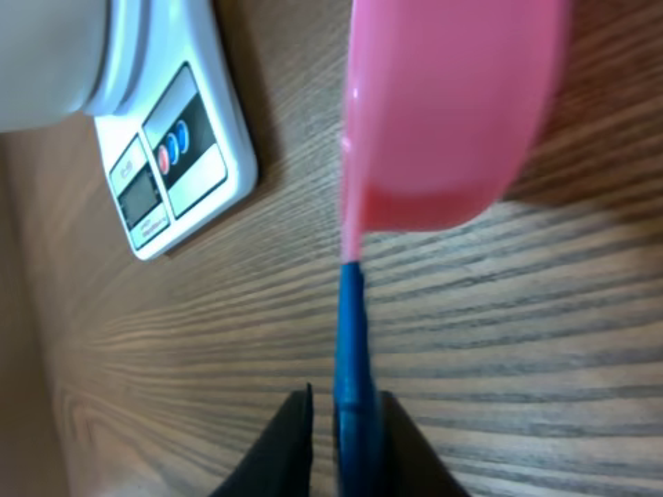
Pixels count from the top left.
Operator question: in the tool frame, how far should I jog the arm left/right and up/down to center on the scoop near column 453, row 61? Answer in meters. 0.023 meters right, then 0.068 meters up
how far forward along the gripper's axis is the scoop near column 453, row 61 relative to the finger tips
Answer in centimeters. ~3.0 centimeters
